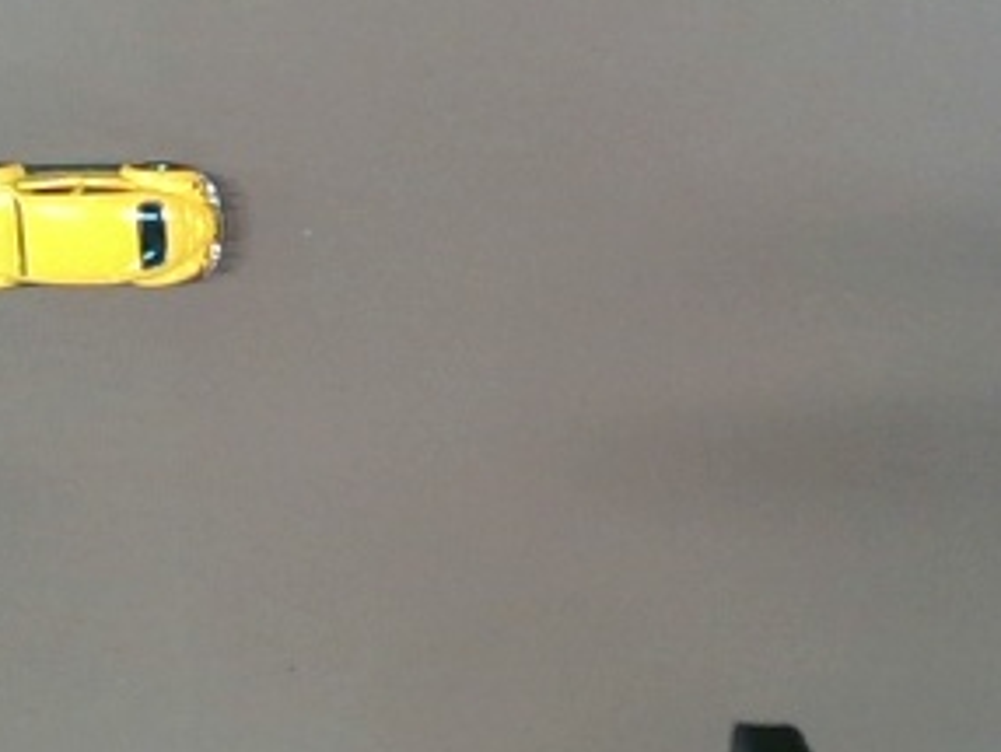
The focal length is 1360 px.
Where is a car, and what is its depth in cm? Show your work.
Location: (68, 222)
Endpoints: (78, 166), (78, 285)
Apparent size = 285 - 166 = 119 px
Real size: about 4.5 cm
Distance from the camera = focal length * real size / apparent size = 1360 * 4.5 / 119 = 51.4 cm
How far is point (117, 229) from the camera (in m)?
0.50
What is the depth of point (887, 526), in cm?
56.4
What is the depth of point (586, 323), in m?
0.55
